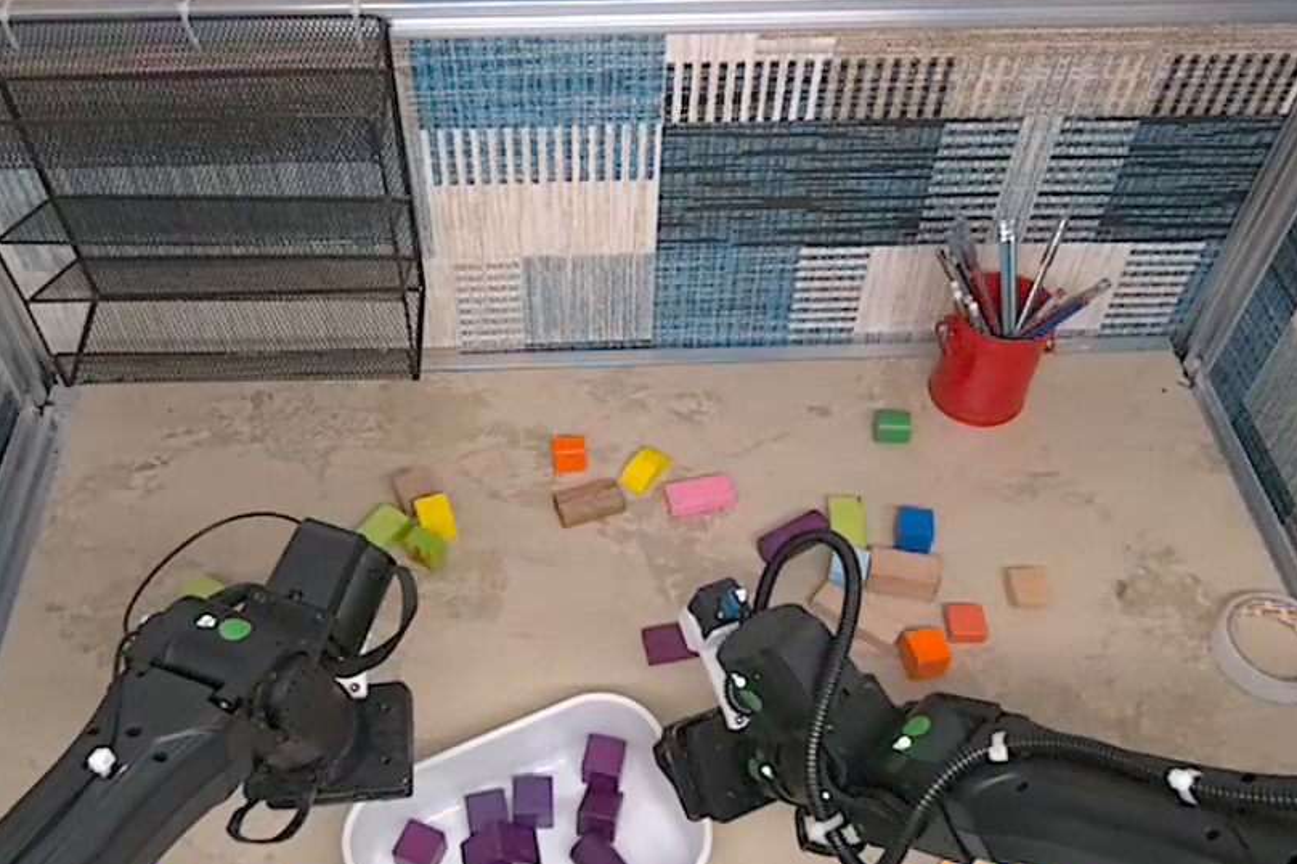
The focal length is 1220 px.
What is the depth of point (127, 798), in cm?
51.1
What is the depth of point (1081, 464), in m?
1.14
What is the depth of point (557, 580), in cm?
106.6
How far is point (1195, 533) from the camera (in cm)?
109.9
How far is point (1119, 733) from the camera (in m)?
0.96
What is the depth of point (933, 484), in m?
1.14
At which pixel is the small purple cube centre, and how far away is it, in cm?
(418, 850), 89.6 cm
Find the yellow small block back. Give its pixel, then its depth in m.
(647, 466), 1.141 m
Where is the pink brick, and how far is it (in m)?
(694, 497), 1.116 m
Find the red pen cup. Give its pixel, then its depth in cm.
(983, 381), 116.8 cm
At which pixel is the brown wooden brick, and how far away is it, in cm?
(586, 500), 110.6 cm
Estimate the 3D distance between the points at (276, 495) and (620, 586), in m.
0.33
